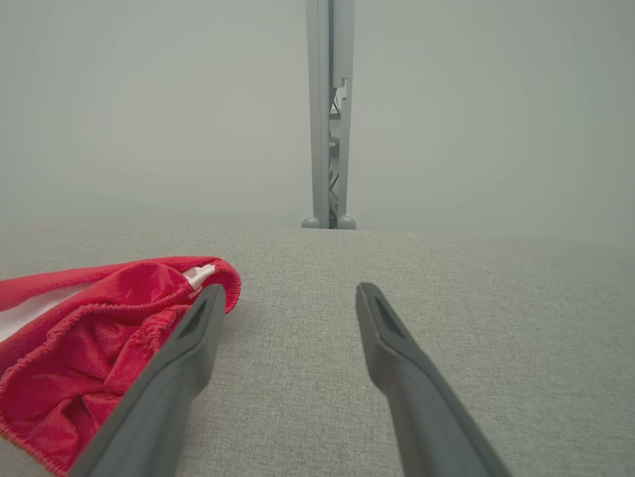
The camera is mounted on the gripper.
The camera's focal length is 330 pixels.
What's the depth of the spot at pixel 83,391 in this frame?
=> Roughly 16.6 cm.
the spot at pixel 524,277 further than 23 cm from cam
(yes/no)
=> Yes.
What is the depth value of the post at pixel 323,112?
=> Roughly 62.4 cm.
Which is nearer to us in this shot, the spot at pixel 173,281 or the spot at pixel 135,350?
=> The spot at pixel 135,350.
How far is the spot at pixel 43,188 from the post at pixel 323,112?
=> Roughly 68.6 cm.
How far from the camera would you say the spot at pixel 43,188 is?
=> Roughly 73.0 cm.
